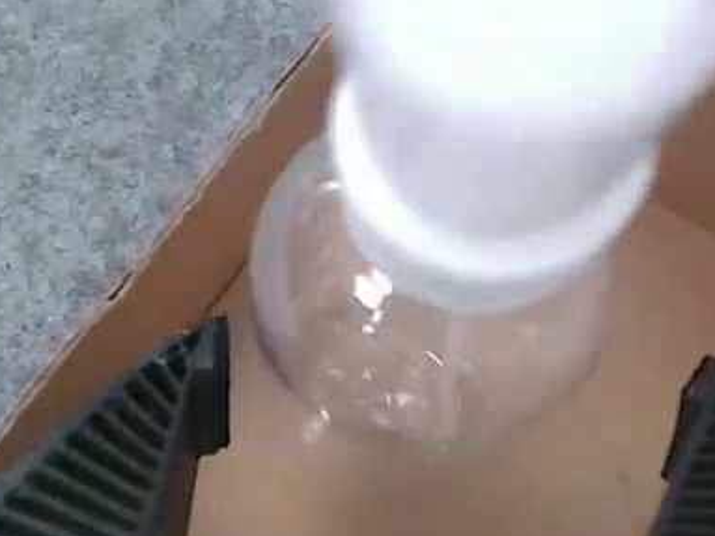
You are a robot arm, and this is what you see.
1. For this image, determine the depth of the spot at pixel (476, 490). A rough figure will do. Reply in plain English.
7 inches, roughly.
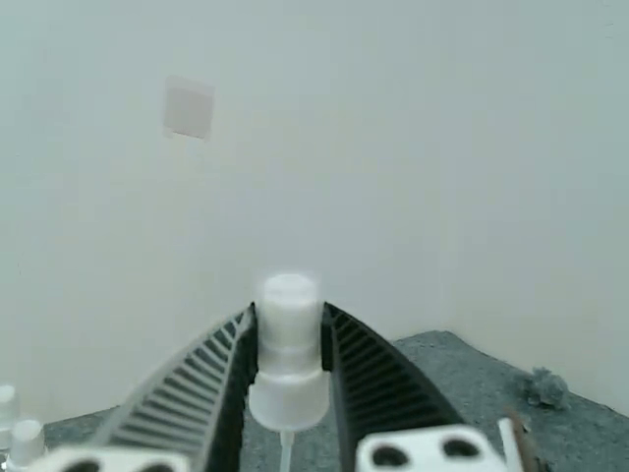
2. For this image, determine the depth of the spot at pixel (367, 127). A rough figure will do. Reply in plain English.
28 inches, roughly.
